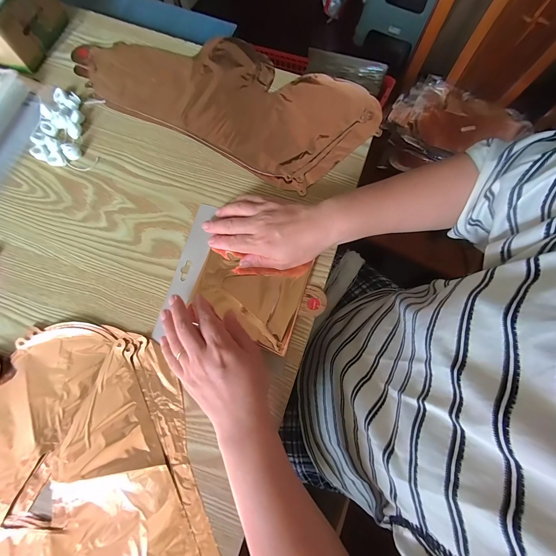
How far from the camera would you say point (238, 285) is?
0.339 meters

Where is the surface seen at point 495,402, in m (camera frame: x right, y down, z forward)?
(0.140, 0.080, 0.173)

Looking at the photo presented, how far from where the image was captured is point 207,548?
0.278m

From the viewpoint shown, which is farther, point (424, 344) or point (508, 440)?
point (424, 344)

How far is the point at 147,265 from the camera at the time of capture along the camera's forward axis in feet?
1.146

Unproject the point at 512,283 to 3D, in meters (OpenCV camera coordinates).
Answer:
(0.189, 0.004, 0.217)

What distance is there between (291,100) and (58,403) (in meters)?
0.511

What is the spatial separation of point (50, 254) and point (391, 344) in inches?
17.80

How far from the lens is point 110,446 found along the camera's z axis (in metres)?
0.294

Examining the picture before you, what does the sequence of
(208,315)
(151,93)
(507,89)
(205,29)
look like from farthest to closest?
1. (507,89)
2. (205,29)
3. (151,93)
4. (208,315)

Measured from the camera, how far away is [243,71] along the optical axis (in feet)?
1.395

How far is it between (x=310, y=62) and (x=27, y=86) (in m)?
0.647

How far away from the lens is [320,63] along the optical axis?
0.721 m

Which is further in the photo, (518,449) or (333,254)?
(333,254)

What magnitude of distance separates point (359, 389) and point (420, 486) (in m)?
0.119

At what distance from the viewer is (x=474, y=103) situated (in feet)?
2.352

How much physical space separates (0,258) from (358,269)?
22.61 inches

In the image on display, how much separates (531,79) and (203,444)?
1051mm

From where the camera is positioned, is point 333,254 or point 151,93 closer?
point 333,254

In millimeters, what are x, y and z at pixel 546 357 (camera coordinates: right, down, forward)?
(165, 49, 165)

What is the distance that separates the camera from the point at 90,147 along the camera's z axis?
39.2 centimetres

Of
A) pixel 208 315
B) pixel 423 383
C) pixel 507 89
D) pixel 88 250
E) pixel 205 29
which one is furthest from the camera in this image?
pixel 507 89

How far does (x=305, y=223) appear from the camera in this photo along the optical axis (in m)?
0.300
